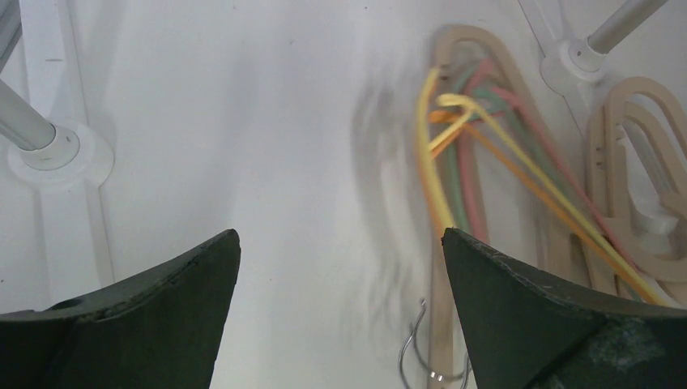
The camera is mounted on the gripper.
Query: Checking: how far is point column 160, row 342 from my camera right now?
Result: ~8.5 centimeters
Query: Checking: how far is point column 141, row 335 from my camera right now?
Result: ~7.8 centimeters
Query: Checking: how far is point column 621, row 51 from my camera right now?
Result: ~40.7 centimeters
